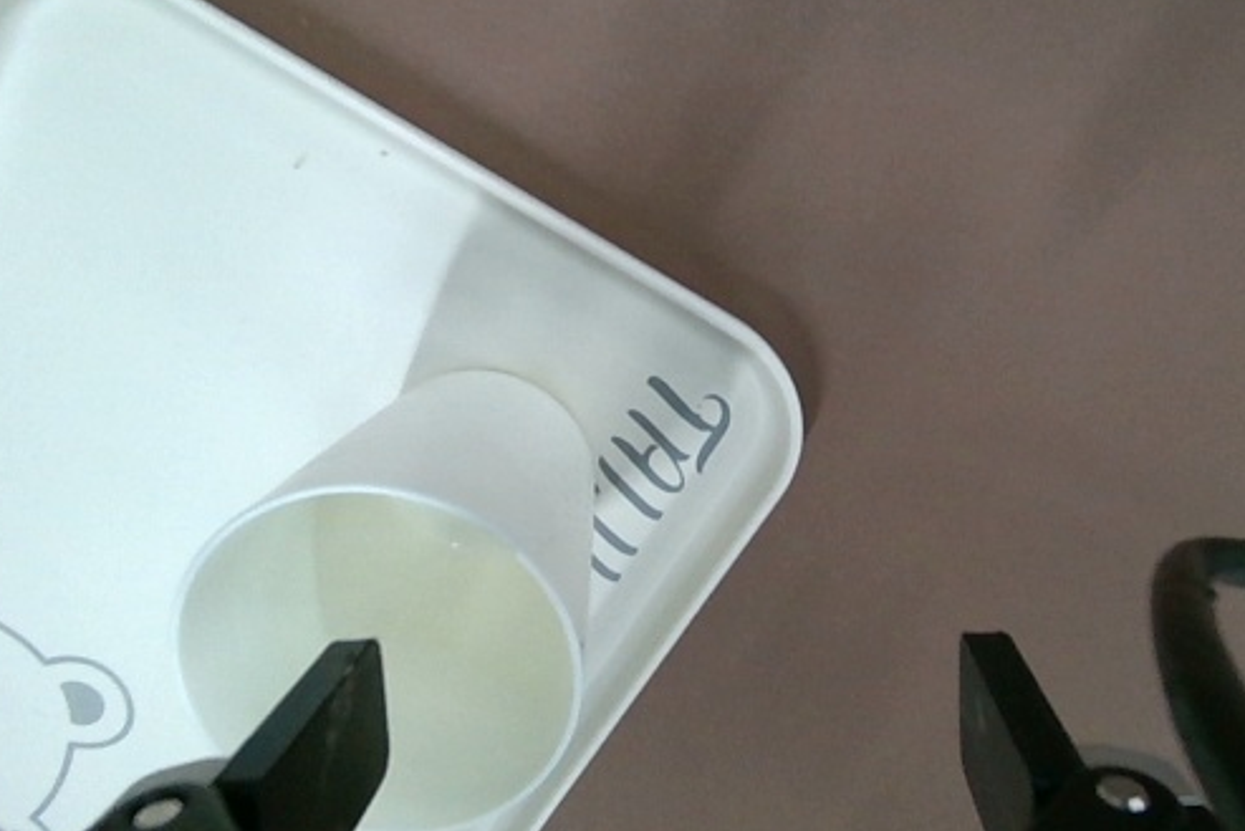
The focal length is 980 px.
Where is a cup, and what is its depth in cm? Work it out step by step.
Pixel: (473, 519)
Edge pixels: (186, 582), (584, 609)
Apparent span = sqrt((584 - 186)^2 + (609 - 582)^2) = 399 px
True span: about 7.1 cm
Depth = focal length * true span / apparent span = 980 * 7.1 / 399 = 17.4 cm
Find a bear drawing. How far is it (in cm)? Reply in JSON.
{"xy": [8, 708], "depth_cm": 28.4}
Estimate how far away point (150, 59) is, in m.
0.227
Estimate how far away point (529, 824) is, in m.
0.286
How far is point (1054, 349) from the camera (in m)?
0.247
